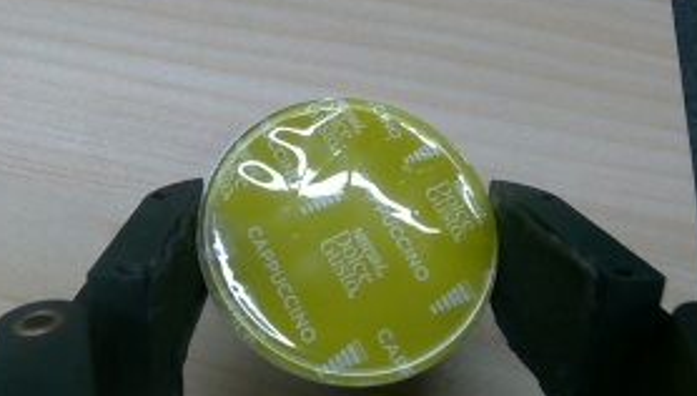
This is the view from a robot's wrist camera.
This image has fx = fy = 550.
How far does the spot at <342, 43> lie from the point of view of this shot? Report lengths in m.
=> 0.157 m
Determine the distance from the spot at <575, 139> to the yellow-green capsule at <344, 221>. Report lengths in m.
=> 0.097 m
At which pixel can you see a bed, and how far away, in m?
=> The camera can't see the bed from here.
